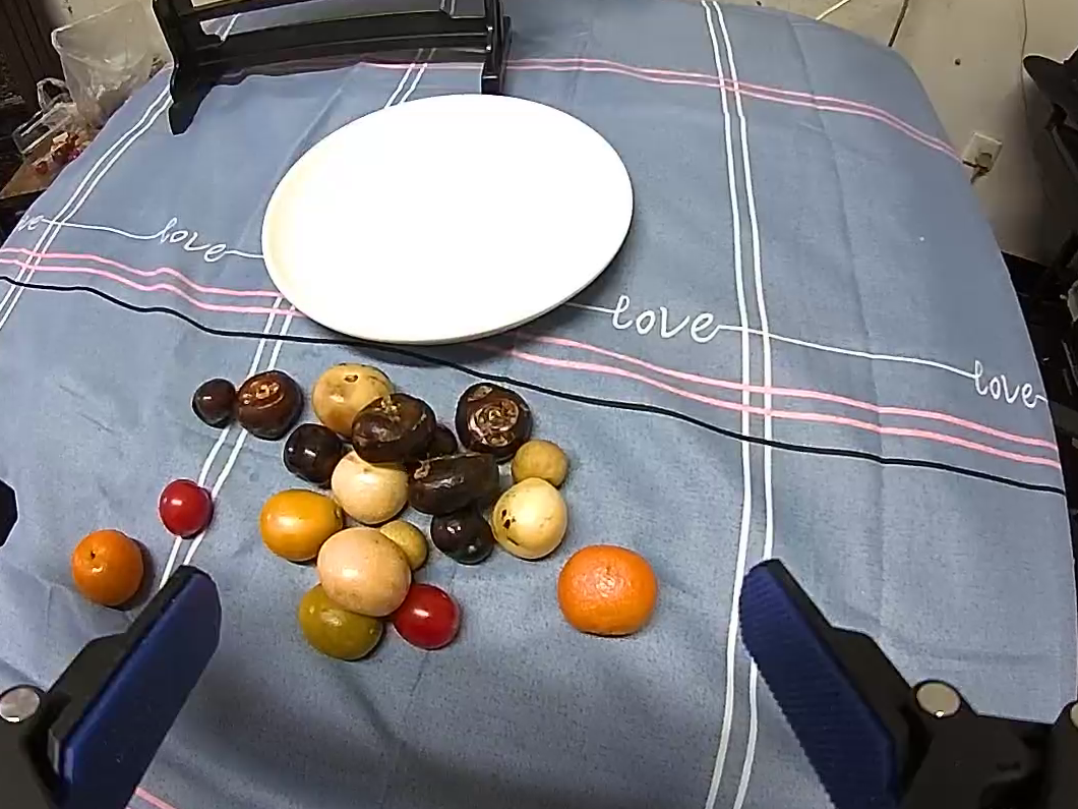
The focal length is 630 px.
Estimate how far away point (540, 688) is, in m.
0.270
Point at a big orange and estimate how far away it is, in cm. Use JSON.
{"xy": [605, 586], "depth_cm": 26.1}
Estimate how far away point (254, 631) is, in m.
0.295
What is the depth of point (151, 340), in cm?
40.8
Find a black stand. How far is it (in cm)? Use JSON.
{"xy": [204, 58], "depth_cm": 57.7}
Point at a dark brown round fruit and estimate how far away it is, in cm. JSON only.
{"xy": [492, 416], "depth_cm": 33.5}
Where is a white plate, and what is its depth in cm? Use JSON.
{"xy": [436, 219], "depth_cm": 44.1}
